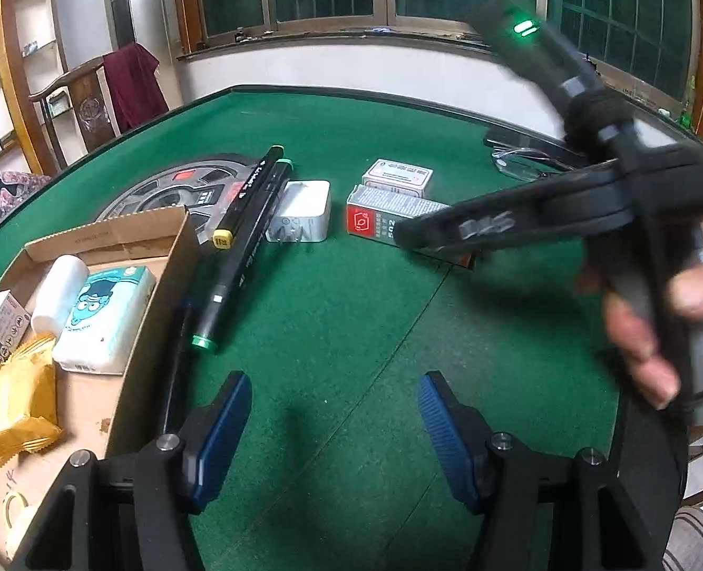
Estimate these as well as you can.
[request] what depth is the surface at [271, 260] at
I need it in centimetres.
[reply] Around 21.4 centimetres.
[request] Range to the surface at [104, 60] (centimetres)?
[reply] Approximately 69.9 centimetres.
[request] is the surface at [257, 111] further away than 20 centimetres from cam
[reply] yes
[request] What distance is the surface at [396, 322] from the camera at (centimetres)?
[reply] Close to 17.7 centimetres.
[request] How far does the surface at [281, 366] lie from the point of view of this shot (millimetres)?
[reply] Around 159 millimetres.
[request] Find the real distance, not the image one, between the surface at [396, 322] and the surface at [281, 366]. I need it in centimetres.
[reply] roughly 6.6 centimetres
